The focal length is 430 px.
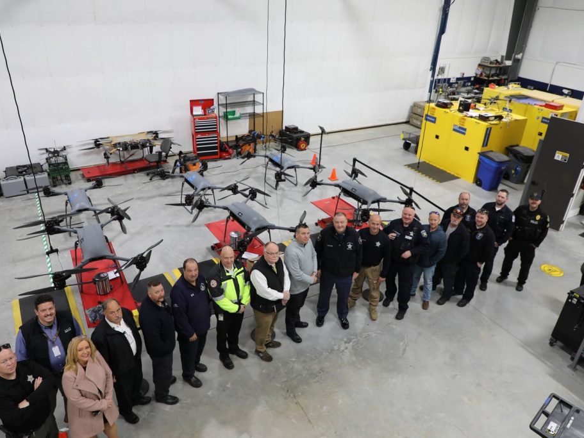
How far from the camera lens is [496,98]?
44.6 ft

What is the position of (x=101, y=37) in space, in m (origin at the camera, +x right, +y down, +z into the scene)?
(-4.55, -4.34, 10.33)

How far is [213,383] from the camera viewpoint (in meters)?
5.32

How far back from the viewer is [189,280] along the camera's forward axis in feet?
15.1

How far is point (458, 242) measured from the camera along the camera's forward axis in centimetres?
636

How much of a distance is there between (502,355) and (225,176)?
7.67 metres

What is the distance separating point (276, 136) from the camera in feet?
43.0

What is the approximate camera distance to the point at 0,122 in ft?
32.7

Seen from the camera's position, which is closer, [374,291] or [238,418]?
[238,418]

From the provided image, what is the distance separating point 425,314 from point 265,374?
2.74 m

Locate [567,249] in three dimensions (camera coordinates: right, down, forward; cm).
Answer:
(545, 60, 868)

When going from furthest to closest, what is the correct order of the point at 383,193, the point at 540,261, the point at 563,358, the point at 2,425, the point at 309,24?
the point at 309,24
the point at 383,193
the point at 540,261
the point at 563,358
the point at 2,425

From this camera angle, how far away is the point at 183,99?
11.8m

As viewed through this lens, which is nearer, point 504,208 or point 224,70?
point 504,208

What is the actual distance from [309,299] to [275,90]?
8057mm

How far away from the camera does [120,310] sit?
13.4 feet

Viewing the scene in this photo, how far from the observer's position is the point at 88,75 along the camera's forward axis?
10516 mm

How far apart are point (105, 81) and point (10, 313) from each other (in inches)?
258

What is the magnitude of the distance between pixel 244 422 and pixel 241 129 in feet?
31.8

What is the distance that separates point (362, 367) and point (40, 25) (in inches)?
391

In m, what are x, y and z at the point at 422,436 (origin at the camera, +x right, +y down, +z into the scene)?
(1.45, 2.42, 4.85)

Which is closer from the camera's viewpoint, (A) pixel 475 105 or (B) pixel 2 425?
(B) pixel 2 425

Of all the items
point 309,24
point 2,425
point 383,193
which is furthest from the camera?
point 309,24
